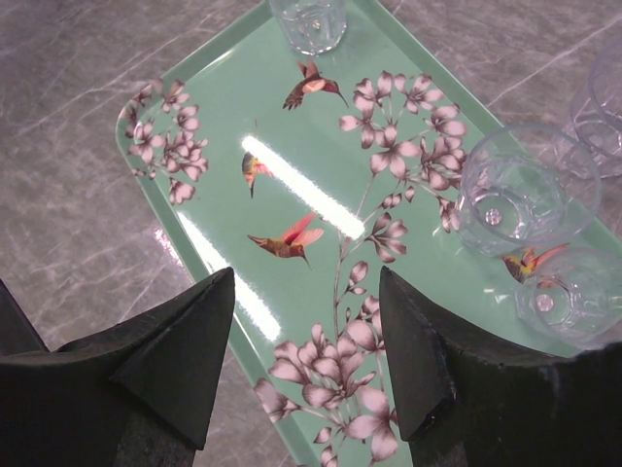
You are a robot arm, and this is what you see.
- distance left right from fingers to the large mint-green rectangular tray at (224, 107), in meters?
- left by 0.098 m
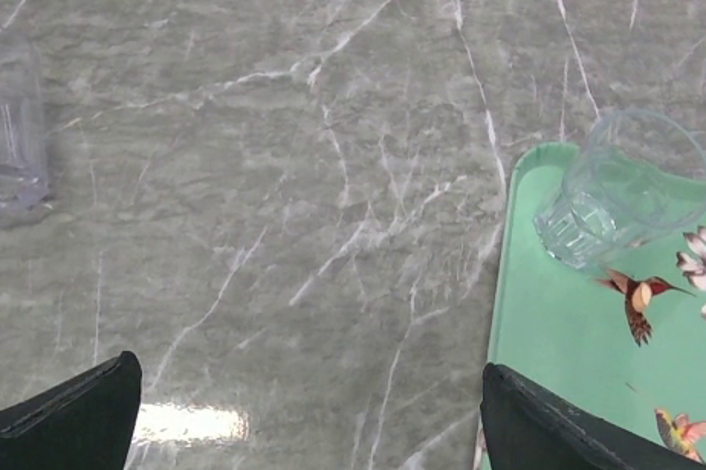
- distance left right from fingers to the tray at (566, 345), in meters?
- right by 0.166 m
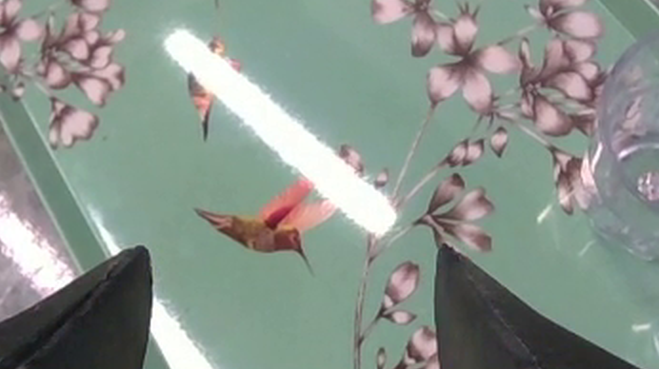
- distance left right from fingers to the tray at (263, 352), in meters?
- left by 0.020 m
